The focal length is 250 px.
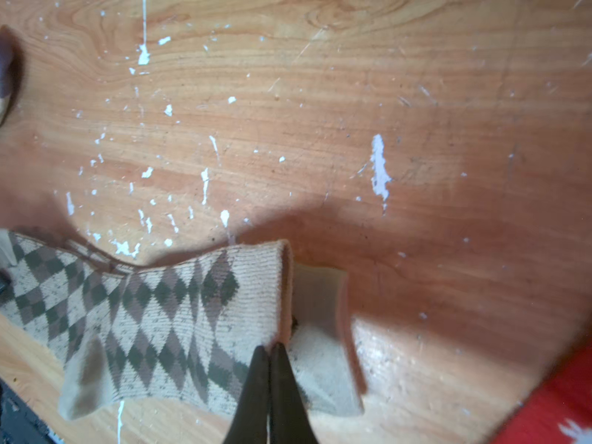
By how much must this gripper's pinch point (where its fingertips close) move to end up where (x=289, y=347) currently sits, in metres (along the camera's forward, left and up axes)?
(0.039, -0.005, -0.013)

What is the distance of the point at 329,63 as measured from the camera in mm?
125

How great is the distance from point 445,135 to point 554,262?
60 millimetres

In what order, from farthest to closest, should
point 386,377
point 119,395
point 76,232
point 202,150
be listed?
point 76,232 > point 119,395 > point 202,150 > point 386,377

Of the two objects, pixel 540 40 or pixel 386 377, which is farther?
pixel 386 377

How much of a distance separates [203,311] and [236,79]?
128mm

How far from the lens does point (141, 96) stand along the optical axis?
0.167 meters

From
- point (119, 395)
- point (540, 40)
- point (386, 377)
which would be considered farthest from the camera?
point (119, 395)

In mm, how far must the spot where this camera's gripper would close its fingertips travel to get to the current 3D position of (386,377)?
65

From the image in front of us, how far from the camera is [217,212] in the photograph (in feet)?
0.500

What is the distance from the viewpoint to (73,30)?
0.187m

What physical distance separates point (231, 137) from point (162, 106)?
0.061 m

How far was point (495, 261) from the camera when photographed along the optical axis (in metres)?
0.111

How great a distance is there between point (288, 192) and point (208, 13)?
11.5 cm

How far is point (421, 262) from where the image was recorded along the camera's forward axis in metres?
0.119

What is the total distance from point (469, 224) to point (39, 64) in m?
0.356

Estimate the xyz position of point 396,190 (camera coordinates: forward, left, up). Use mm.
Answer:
(120, -45, 14)

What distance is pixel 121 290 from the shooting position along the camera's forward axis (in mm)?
176

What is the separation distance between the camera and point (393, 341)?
0.410ft

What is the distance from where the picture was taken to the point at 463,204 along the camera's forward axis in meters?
0.112

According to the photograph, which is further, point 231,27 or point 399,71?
point 231,27

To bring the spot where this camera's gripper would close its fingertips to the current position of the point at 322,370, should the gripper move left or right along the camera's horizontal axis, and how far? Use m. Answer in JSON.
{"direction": "right", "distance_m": 0.022}

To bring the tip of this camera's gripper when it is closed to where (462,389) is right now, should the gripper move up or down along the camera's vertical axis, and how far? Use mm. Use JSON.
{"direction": "down", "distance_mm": 19}

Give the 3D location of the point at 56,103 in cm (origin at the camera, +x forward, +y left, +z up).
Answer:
(20.1, 21.7, 10.0)

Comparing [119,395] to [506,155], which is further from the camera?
[119,395]

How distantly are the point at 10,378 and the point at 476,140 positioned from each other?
0.485 metres

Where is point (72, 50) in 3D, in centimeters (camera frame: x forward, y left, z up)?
(18.9, 19.0, 13.6)
